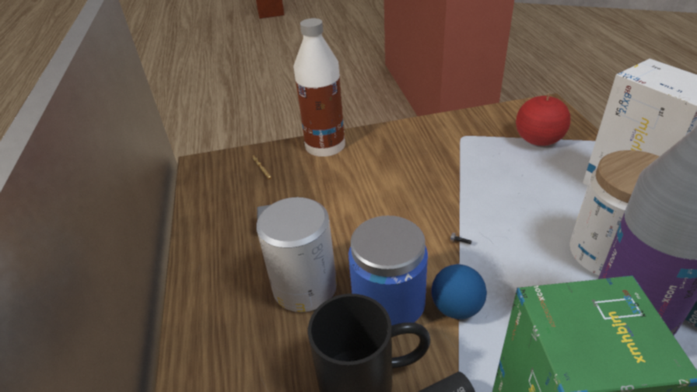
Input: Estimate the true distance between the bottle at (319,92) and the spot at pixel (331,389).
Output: roughly 0.417 m
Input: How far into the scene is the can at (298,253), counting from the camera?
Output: 0.481 m or so.
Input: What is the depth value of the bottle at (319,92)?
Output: Estimated at 0.699 m.
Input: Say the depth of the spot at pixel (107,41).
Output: Close to 0.568 m.
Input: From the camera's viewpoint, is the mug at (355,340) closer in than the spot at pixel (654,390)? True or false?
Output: false
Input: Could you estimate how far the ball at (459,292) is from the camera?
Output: Roughly 0.489 m from the viewpoint.
